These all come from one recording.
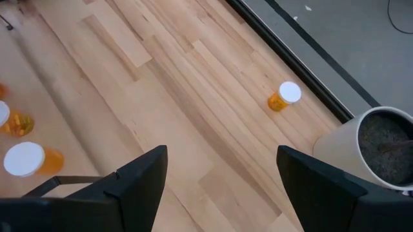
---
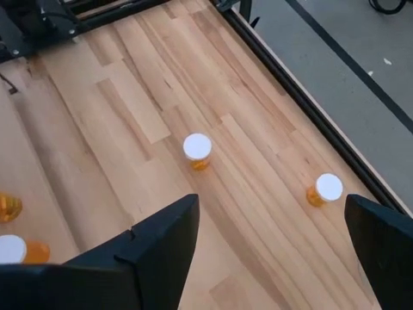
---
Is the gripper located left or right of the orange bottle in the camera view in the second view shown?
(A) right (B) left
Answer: (A)
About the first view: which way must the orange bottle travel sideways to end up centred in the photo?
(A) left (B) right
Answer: (B)
